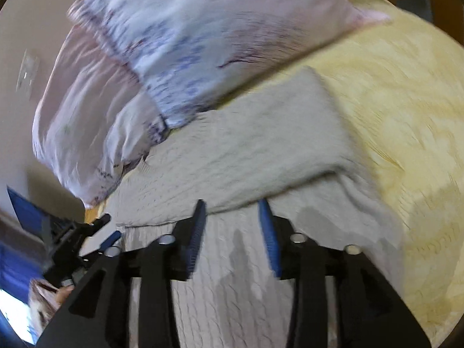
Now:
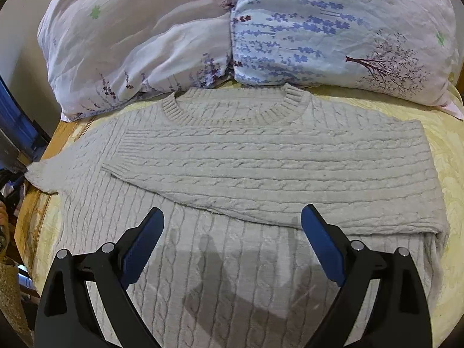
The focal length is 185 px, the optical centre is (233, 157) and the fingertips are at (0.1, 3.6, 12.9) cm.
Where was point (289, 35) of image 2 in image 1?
[176, 81]
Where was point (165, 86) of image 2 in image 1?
[136, 155]
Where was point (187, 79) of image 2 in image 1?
[144, 144]
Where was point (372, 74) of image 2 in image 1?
[249, 62]
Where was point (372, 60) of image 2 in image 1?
[238, 53]
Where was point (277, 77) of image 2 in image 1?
[189, 112]
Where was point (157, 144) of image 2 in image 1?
[144, 193]
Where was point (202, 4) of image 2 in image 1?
[123, 91]
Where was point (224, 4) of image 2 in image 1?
[135, 82]
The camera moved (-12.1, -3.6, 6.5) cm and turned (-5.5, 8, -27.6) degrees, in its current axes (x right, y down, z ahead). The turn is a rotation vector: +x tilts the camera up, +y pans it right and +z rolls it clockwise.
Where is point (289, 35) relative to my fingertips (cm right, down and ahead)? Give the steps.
In image 1: (176, 81)
Lens distortion: too large to triangulate
Estimated depth ≈ 17.9 cm
Right of the camera ≈ 6.7 cm
Down from the camera ≈ -14.6 cm
From the fingertips = (right, down, depth) - fingertips = (6.7, -14.6, 17.9) - (0.1, 3.6, 12.9) = (6.6, -18.2, 5.0) cm
Is that point where the fingertips would close? no
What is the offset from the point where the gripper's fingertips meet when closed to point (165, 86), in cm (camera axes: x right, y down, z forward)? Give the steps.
In image 1: (136, 155)
Lens distortion: too large to triangulate
Estimated depth ≈ 26.8 cm
Right of the camera ≈ -10.9 cm
Down from the camera ≈ -11.4 cm
From the fingertips = (right, down, depth) - fingertips = (-10.9, -11.4, 26.8) - (0.1, 3.6, 12.9) = (-11.0, -15.0, 13.9) cm
Is that point where the fingertips would close? no
